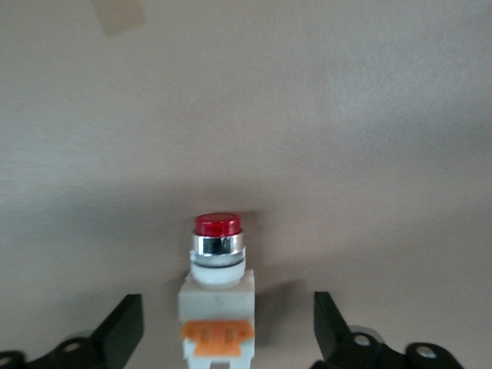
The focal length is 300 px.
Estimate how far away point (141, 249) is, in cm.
16.8
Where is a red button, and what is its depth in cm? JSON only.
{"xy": [216, 224], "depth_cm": 14.3}
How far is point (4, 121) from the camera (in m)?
0.159
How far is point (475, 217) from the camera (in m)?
0.166
